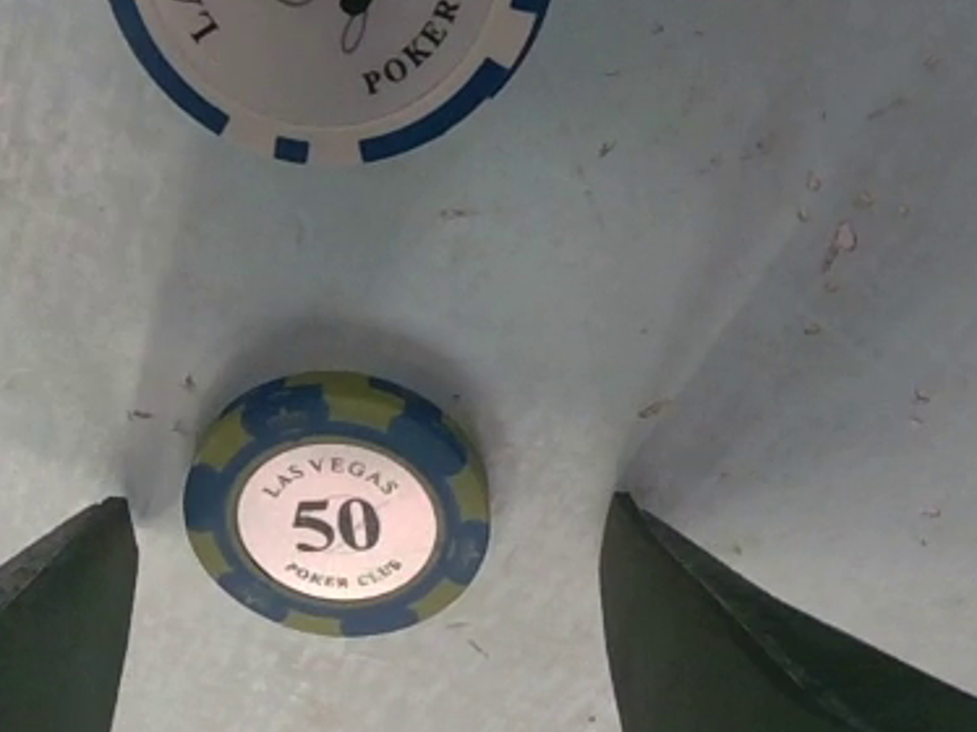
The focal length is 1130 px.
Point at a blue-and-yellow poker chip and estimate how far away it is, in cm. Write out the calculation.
Position in the image: (338, 479)
Edge pixels: (185, 487), (489, 521)
Span in the image = √((489 − 185)² + (521 − 487)²) = 306 px
Actual span ≈ 3.9 cm
Depth = focal length × actual span / span in the image = 1130 × 3.9 / 306 = 14.4 cm
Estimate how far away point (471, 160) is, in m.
0.124
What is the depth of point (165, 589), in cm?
16.3
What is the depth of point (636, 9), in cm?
11.4
